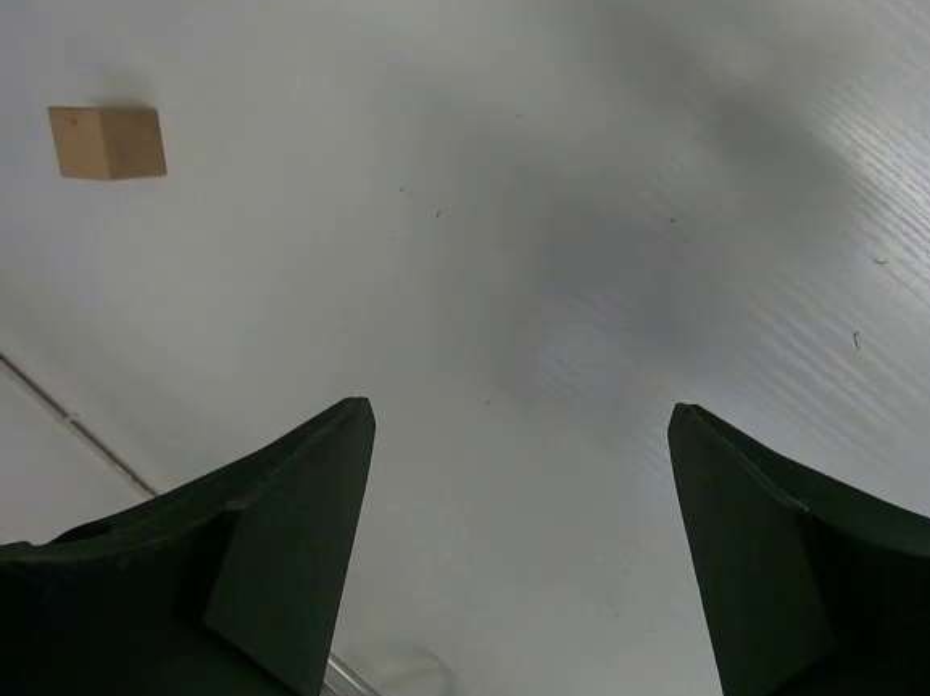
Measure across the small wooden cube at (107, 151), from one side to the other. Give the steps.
Actual span ≈ 2.9 cm
Edges: (107, 108), (107, 179)
Span in the image = 179 - 108 = 71 px
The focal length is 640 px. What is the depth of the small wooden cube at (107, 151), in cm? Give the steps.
Distance from the camera = focal length × actual span / span in the image = 640 × 2.9 / 71 = 26.1 cm
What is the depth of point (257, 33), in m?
0.256
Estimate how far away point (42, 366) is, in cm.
36.7
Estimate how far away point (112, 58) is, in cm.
28.4
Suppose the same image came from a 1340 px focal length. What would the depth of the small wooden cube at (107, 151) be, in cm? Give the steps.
Distance from the camera = focal length × actual span / span in the image = 1340 × 2.9 / 71 = 54.7 cm
